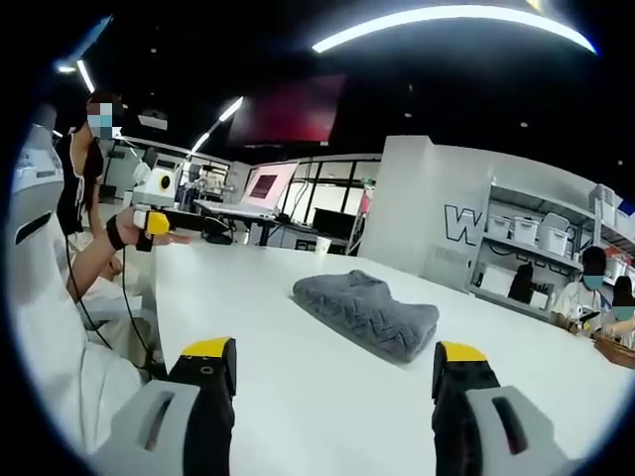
[request] So how much further back is the spot at [498, 293] than the grey towel at pixel [366, 314], then?
[reply] roughly 136.6 cm
[request] What distance is the spot at [288, 346] from the camera at?
[reply] roughly 23.6 cm
[request] What distance separates the spot at [305, 134] from the camera?
[reply] roughly 69.2 cm
[request] Would the spot at [321, 174] be more than 300 cm from the camera in this shot? Write 1 for yes and 0 for no.
[reply] 1
